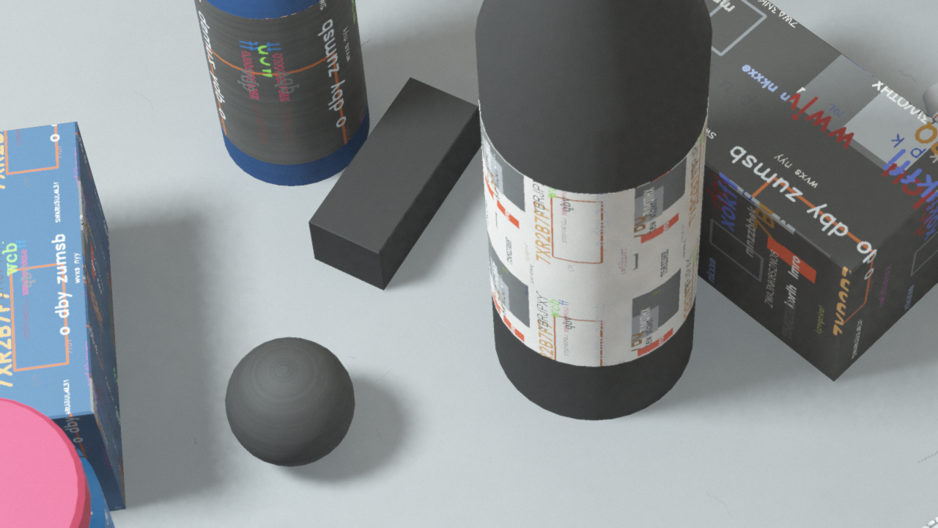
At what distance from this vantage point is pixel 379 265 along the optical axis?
0.972 metres

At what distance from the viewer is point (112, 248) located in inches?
39.51

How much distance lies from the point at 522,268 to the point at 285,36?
0.132 meters

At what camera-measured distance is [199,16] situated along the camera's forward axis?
3.122 feet

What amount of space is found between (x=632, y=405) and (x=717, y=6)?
0.153 m

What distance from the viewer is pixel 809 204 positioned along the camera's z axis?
2.985ft

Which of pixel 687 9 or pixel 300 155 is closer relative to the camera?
pixel 687 9

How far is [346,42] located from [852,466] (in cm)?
24.6

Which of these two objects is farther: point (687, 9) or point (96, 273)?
point (96, 273)

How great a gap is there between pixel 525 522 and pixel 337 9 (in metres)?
0.201

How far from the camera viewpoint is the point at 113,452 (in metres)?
0.925

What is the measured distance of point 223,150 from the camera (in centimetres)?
102.7

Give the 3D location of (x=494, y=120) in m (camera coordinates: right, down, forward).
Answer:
(0.008, -0.046, 0.824)

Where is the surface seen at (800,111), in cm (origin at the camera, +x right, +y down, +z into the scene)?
(12.1, -5.6, 93.2)

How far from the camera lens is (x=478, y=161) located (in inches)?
40.11

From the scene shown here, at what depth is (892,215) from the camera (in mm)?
906

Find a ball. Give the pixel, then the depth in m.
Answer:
(289, 402), 0.911 m

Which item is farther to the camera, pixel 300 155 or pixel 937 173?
pixel 300 155
